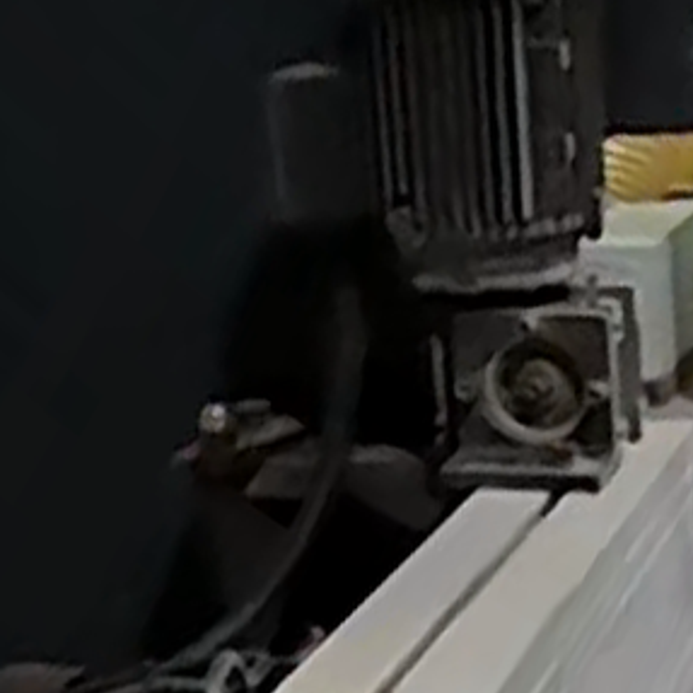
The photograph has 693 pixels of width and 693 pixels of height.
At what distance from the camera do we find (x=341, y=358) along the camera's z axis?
3.155ft

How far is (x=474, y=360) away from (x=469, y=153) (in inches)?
4.23

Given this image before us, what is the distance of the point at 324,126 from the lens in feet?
2.915

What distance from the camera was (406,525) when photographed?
0.941 m

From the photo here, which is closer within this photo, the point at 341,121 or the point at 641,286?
the point at 341,121

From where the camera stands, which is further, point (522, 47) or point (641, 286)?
point (641, 286)

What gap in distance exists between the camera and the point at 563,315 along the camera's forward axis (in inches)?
34.22

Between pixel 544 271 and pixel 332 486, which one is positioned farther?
pixel 332 486

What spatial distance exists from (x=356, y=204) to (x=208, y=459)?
163 mm

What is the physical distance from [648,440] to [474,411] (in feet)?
0.304

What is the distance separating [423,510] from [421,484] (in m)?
0.016

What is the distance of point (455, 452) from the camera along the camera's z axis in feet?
2.926

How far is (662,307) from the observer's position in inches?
38.94

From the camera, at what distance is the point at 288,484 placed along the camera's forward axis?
3.224 feet

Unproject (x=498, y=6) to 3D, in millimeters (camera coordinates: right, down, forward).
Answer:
(69, -154, 814)

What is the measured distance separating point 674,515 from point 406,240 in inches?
9.12

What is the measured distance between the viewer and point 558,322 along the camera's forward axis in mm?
870

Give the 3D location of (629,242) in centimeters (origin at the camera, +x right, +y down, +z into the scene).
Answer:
(15.5, -5.7, 98.0)

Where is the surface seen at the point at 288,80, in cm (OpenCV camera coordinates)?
(-2.8, -13.1, 88.9)

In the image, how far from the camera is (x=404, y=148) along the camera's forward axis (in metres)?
0.844
